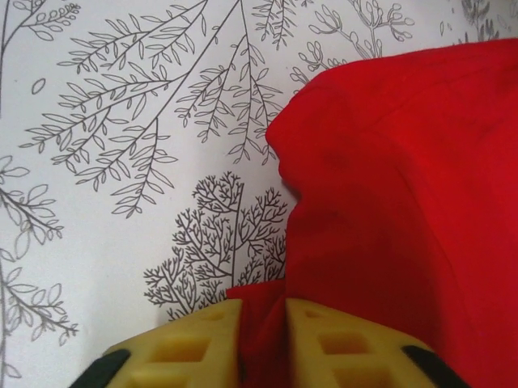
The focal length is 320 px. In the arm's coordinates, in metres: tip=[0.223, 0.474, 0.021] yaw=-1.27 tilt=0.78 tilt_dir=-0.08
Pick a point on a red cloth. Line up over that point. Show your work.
Red cloth: pixel (263, 331)
Spot straight below the gripper: (264, 313)
Gap right in the image ≈ -0.001 m
Gap up in the image ≈ -0.005 m
Image right, in the arm's axes = (cos(yaw), sin(yaw)) = (cos(-1.27), sin(-1.27)) = (0.296, -0.955)
Image up, in the arm's axes = (-sin(yaw), cos(yaw)) = (0.955, 0.296)
Move = gap right × image right + gap up × image up = -0.001 × (0.296, -0.955) + (-0.005) × (0.955, 0.296) = (-0.005, -0.001) m
New position = tip + move = (0.223, 0.474) + (-0.005, -0.001) = (0.218, 0.473) m
Distance to move = √((-0.005)² + (-0.001)²) = 0.005 m
Already lined up (within 0.02 m)? 0.005 < 0.02, so yes
